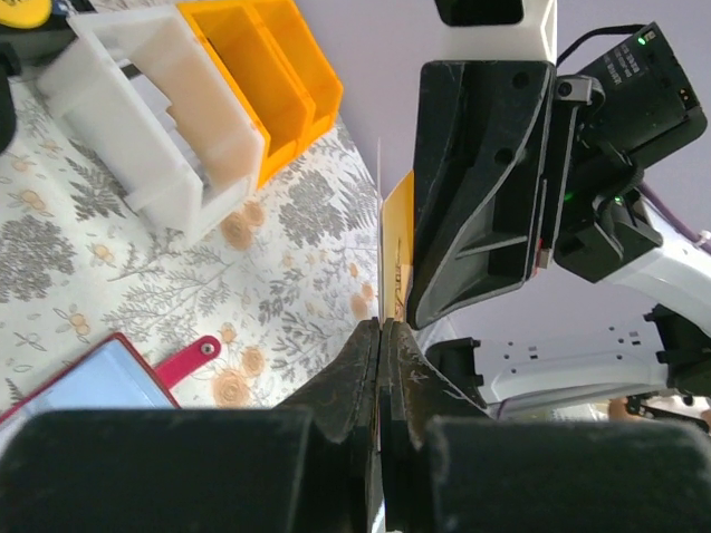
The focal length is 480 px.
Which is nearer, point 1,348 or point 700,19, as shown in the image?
point 1,348

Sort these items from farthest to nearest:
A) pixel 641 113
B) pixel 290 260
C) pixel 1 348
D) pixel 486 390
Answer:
pixel 290 260
pixel 486 390
pixel 1 348
pixel 641 113

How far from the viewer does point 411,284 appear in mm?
181

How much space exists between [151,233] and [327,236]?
0.883 ft

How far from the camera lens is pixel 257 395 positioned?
1.547 feet

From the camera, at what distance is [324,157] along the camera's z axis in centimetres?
72.8

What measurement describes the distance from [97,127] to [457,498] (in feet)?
1.459

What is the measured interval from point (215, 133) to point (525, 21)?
35.1 cm

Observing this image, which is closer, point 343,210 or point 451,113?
point 451,113

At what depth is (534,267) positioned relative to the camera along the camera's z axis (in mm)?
228

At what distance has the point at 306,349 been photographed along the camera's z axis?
553 millimetres

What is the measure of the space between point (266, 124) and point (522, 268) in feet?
1.504

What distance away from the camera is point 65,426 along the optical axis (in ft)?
0.111

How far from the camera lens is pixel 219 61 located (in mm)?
463

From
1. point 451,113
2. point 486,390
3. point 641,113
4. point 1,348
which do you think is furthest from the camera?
point 486,390

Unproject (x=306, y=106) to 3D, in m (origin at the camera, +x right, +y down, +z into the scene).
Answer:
(-0.058, -0.190, 0.577)

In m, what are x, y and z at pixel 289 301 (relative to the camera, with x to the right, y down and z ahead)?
(-0.074, 0.040, 0.556)

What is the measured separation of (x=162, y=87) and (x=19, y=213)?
189 mm

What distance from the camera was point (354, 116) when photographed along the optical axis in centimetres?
83.7

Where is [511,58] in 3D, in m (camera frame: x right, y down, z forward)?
(0.071, -0.095, 0.213)

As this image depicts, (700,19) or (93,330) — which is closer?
(93,330)

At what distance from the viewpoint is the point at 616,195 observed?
296 mm

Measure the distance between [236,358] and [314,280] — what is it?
0.171 m
